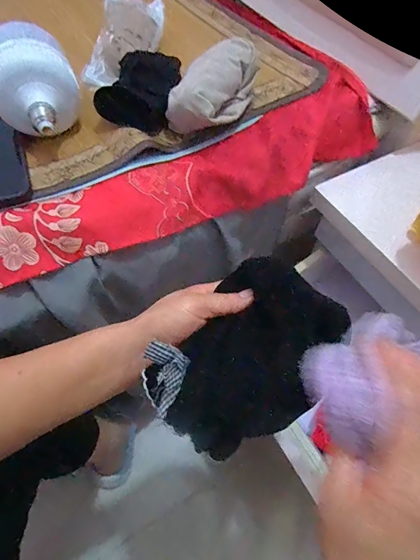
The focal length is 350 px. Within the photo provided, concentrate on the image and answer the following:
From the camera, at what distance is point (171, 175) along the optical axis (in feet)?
1.312

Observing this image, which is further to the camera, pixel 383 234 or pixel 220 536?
pixel 220 536

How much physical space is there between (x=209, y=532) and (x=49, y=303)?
540 millimetres

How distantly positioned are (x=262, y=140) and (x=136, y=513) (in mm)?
666

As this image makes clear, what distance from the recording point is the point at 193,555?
2.037 ft

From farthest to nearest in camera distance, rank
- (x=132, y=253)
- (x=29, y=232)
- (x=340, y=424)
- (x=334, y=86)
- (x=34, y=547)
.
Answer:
(x=34, y=547), (x=334, y=86), (x=132, y=253), (x=29, y=232), (x=340, y=424)

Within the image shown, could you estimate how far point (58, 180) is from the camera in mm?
386

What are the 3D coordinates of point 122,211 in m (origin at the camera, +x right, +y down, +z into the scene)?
(-0.095, -0.074, 0.378)

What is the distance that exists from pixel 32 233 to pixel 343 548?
34.8 centimetres

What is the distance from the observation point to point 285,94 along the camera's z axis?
470 mm

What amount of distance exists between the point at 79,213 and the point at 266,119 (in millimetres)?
261

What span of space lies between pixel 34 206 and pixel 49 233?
0.037 meters

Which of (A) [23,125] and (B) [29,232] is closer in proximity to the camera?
(B) [29,232]

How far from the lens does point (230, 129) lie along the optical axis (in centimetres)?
43.4

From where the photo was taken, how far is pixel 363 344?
21.0 cm

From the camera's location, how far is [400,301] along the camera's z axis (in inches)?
16.79

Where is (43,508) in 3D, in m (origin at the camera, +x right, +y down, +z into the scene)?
(-0.286, 0.391, 0.599)

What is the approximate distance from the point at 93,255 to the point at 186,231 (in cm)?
10.7

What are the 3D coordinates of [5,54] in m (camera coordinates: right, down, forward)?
(-0.208, -0.229, 0.355)

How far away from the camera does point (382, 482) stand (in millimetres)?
176

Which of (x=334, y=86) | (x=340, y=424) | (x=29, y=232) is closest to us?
(x=340, y=424)

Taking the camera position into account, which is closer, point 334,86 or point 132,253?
point 132,253

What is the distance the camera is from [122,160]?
1.297 ft
